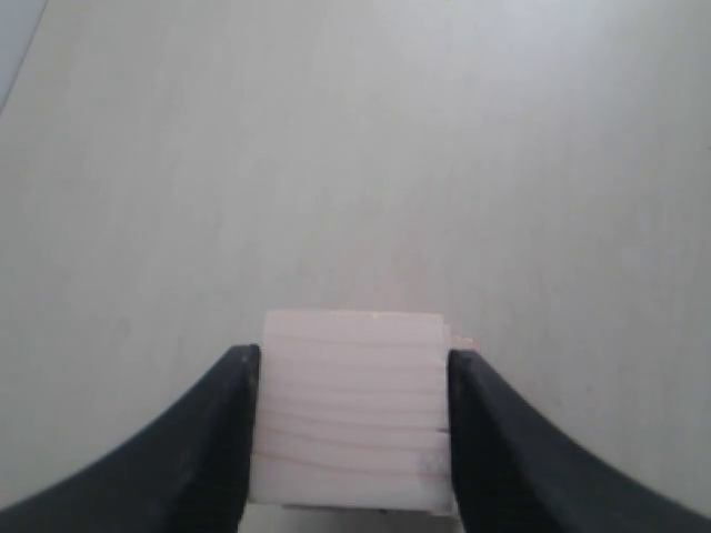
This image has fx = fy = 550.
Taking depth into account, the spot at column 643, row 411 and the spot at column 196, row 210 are 31.6cm apart.
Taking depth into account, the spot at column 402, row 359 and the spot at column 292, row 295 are 25.7cm apart.
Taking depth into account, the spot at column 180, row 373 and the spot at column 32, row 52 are 31.0cm apart.
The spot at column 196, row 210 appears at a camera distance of 39.7cm.
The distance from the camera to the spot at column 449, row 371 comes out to 10.9cm.
